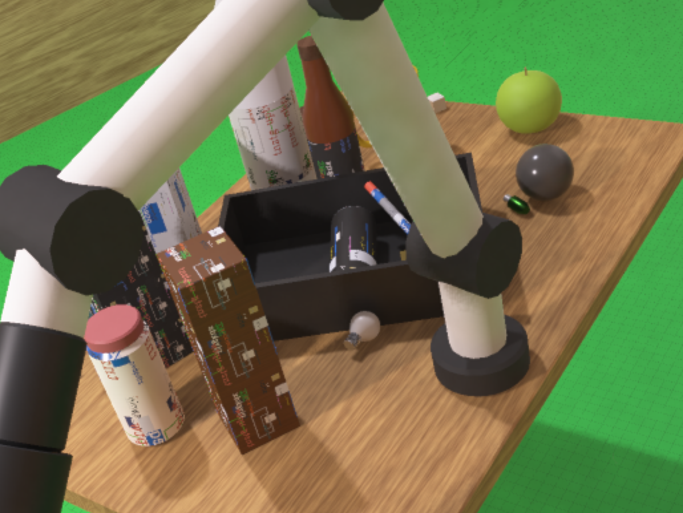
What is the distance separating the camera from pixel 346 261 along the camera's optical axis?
105.7 cm

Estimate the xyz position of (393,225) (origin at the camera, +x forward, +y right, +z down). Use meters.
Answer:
(1.190, 0.063, -0.038)

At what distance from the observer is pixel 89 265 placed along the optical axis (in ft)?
2.032

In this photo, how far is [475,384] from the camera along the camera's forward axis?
3.010 ft

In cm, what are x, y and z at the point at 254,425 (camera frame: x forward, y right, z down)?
(91.8, -8.2, 16.1)

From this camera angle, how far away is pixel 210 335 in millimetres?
848

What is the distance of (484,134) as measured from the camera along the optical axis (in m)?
1.326

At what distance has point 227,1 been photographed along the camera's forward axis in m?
0.635

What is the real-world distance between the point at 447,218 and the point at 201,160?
6.936 ft

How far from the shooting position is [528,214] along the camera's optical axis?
45.53 inches

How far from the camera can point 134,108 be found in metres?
0.626

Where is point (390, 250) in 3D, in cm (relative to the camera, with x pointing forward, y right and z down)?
(114.9, 5.7, -0.7)

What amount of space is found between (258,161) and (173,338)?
0.284 metres

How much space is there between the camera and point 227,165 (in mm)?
2793

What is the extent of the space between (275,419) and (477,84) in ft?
6.911

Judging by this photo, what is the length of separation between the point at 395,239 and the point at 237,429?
352mm
